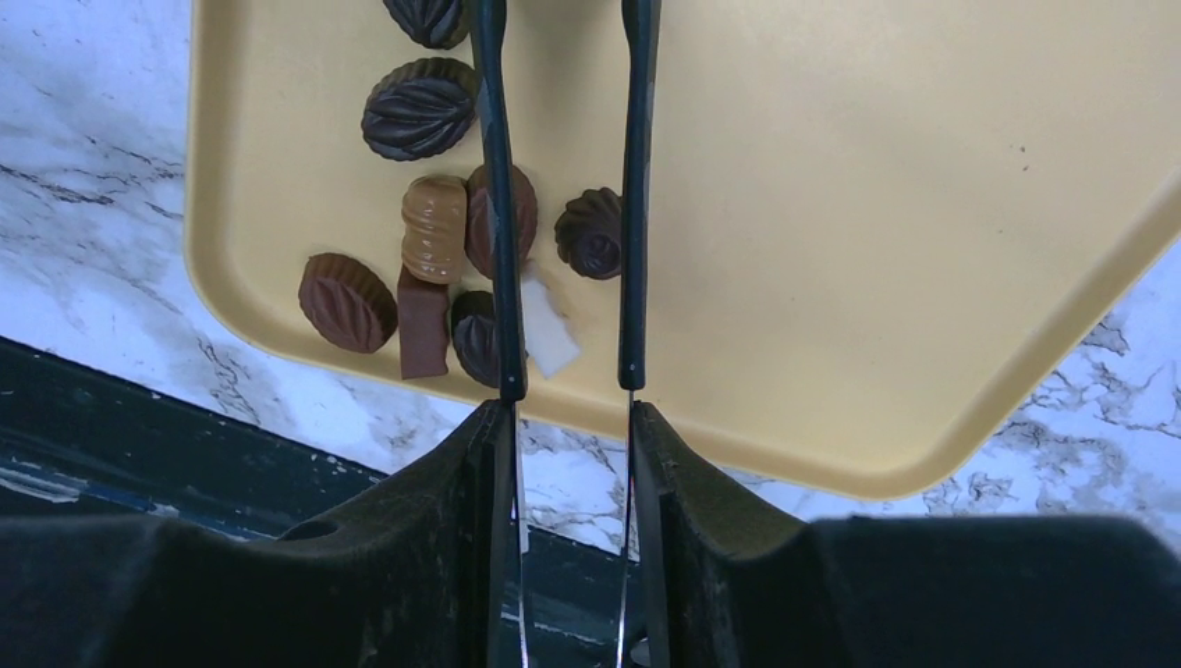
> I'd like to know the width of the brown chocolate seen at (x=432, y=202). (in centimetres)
1.7 centimetres
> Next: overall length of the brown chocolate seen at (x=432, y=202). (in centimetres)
3.2 centimetres
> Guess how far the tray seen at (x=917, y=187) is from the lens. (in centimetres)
20.1 centimetres
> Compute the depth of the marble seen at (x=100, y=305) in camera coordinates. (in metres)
0.207 metres
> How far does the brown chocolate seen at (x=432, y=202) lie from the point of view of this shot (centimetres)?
17.5 centimetres
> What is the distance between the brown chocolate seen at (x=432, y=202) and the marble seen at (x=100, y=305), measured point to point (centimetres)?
13.1 centimetres
